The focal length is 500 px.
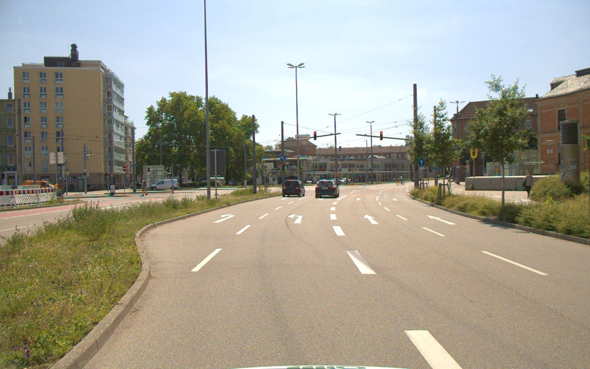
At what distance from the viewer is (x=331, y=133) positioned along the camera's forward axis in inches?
2039

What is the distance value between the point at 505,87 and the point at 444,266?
13.3 m

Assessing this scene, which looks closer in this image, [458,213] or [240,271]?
[240,271]

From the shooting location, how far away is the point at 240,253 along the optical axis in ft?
34.8

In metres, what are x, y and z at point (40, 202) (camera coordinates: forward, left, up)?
(31.45, 16.43, -1.26)

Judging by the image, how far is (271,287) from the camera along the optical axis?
7297 millimetres

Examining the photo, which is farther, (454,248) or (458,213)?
(458,213)

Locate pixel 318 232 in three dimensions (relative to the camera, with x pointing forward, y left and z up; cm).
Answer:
(1532, -57, -148)

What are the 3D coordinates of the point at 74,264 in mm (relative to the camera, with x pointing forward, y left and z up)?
(8975, 4084, -1423)

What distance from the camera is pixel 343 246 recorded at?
11984mm

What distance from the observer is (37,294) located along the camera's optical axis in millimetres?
6132

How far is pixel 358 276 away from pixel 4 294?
16.2 ft

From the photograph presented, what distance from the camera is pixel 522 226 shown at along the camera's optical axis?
1622cm

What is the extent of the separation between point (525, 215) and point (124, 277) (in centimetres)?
1359

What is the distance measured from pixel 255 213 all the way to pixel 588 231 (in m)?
14.5

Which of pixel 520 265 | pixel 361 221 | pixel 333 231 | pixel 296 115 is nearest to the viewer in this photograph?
pixel 520 265

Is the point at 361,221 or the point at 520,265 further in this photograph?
the point at 361,221

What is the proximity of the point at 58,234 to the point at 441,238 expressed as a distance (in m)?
10.3

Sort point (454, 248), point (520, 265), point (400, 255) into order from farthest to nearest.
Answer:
point (454, 248) > point (400, 255) > point (520, 265)

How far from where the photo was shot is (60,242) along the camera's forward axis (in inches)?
478

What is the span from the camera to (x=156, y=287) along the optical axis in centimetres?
720

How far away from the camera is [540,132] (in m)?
66.6

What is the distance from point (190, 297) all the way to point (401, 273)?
367cm
